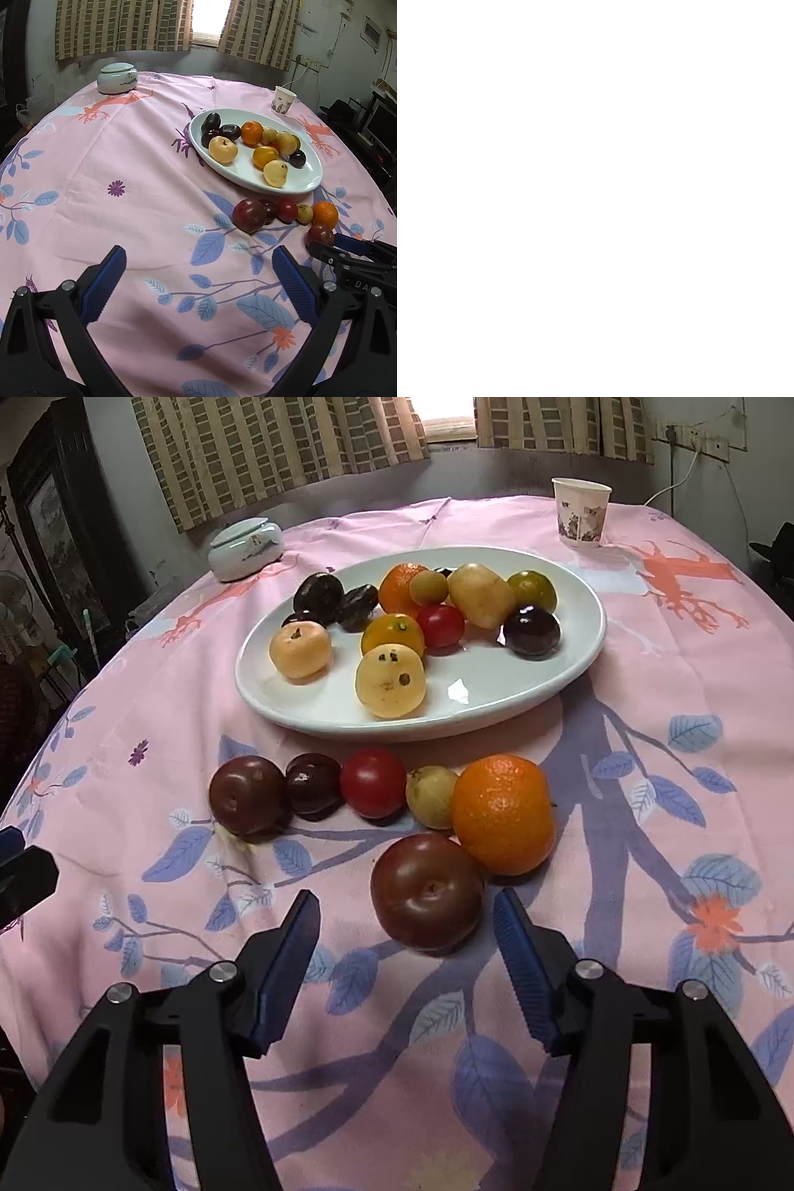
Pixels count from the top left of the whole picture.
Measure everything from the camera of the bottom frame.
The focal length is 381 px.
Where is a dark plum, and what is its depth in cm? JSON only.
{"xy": [427, 891], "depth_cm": 11.7}
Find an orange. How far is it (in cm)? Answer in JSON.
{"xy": [503, 813], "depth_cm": 12.5}
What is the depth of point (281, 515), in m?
0.970
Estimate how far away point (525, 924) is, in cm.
9.4
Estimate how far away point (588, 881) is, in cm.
13.9
